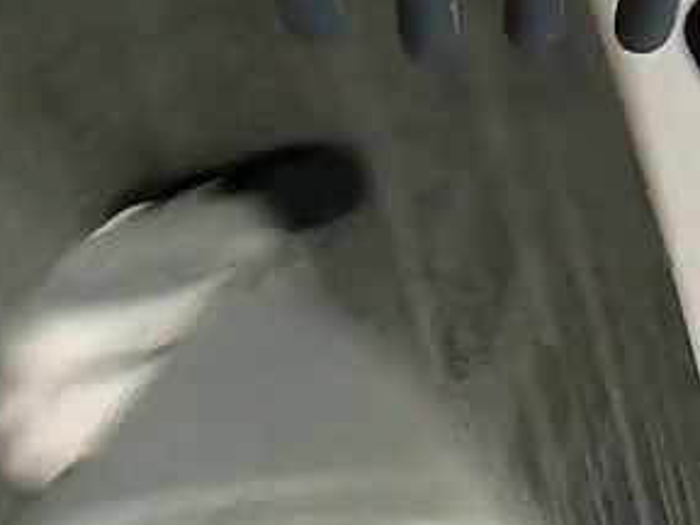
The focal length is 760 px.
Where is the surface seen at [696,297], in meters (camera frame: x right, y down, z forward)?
(0.343, 0.039, 0.711)

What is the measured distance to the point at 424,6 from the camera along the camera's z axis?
168mm

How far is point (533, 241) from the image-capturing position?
2.306ft

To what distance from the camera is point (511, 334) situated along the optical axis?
0.702 meters

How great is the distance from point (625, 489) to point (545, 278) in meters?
0.224

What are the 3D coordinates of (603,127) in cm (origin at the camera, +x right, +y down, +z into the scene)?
(24.9, -13.3, 71.2)

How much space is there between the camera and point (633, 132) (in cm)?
71.7

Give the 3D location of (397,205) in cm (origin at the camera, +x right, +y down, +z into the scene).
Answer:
(4.2, -5.1, 68.3)

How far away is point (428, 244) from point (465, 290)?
0.180 feet

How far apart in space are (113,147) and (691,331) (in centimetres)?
56.0

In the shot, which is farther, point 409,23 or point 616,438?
point 616,438

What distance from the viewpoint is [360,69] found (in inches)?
26.65

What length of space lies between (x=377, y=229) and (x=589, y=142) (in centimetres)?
22.8

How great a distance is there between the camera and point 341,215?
67.3cm

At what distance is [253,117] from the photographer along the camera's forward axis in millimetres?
664

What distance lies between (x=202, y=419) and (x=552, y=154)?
0.544m

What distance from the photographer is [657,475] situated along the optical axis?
0.727 metres

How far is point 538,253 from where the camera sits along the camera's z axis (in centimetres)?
70.4

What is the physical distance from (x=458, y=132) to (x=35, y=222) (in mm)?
344
